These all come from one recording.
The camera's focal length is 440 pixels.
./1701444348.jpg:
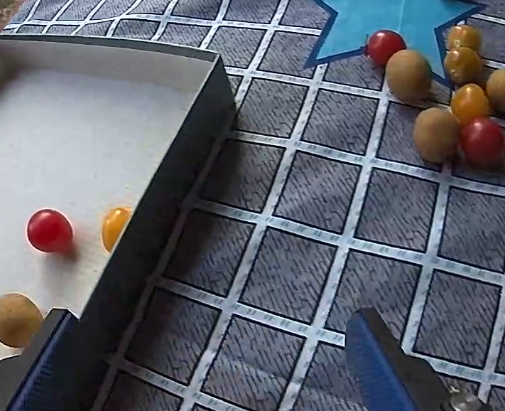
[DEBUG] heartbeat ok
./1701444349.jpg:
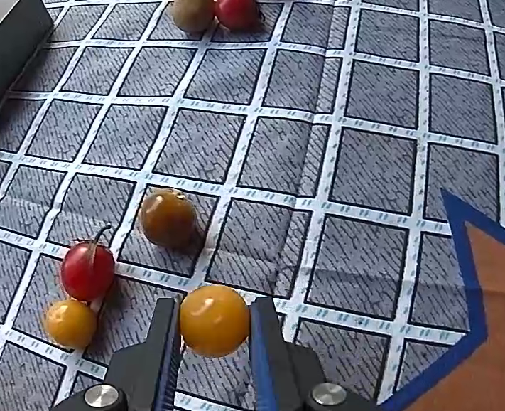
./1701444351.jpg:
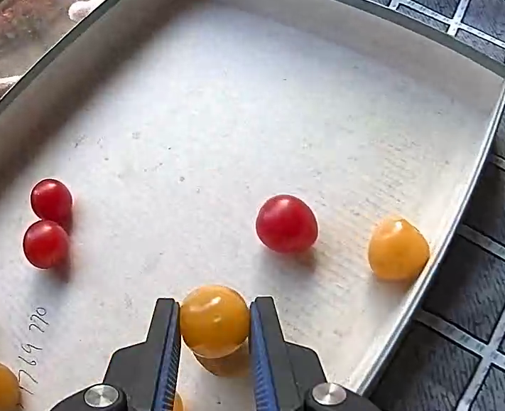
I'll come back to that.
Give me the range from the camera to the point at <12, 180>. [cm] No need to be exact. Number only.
21

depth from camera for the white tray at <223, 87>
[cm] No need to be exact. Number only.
22

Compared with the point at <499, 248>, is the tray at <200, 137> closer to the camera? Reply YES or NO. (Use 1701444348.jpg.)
NO

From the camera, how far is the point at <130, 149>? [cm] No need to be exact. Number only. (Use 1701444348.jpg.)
24

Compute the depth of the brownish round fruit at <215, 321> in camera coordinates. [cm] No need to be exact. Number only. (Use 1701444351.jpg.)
12

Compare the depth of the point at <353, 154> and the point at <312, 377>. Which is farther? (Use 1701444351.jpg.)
point at <353, 154>

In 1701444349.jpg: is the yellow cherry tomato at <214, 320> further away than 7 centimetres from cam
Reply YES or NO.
YES

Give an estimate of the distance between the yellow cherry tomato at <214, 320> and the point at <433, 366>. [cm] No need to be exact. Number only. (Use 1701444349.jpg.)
8

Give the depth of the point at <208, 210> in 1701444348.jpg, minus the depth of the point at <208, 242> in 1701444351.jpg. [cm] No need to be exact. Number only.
3

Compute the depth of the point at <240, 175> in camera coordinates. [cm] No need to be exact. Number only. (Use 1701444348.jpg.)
22

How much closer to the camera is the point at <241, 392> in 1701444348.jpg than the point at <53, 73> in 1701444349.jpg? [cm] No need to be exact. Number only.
6

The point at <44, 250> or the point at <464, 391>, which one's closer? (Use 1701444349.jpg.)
point at <464, 391>

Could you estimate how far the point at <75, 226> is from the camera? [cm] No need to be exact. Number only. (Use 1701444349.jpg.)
19

